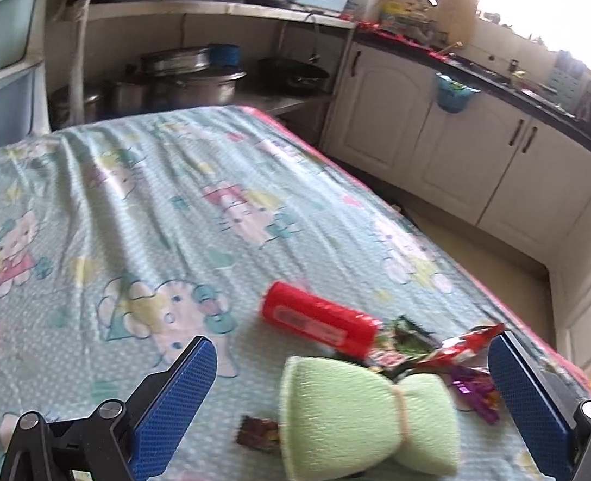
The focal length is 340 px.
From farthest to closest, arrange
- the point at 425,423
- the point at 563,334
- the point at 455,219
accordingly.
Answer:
1. the point at 455,219
2. the point at 563,334
3. the point at 425,423

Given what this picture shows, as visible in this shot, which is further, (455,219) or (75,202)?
(455,219)

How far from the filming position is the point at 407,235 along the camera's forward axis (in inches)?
15.46

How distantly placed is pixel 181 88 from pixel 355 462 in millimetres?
898

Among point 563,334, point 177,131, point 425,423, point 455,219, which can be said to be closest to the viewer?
point 425,423

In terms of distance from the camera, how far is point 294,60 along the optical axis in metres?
1.458

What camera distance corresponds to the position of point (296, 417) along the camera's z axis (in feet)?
0.575

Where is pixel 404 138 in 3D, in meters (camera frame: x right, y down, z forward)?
(0.475, -0.460, 1.393)

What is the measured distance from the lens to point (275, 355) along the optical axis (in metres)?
0.248

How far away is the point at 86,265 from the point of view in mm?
272

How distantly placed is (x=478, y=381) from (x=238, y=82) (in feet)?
4.459

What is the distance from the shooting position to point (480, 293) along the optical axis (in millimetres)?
341

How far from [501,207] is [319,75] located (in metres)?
0.985

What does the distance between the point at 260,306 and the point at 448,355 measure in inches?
6.48

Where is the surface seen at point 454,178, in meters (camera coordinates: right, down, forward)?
(0.699, -0.281, 1.351)

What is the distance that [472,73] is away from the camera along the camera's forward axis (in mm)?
1087

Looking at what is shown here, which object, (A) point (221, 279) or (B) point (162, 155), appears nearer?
(A) point (221, 279)

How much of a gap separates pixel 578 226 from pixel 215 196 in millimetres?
1465

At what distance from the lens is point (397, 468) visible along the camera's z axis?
0.610ft

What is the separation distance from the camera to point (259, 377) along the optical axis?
231 mm

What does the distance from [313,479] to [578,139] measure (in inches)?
58.05

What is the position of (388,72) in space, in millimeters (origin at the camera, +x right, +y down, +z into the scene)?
(378, -730, 1280)
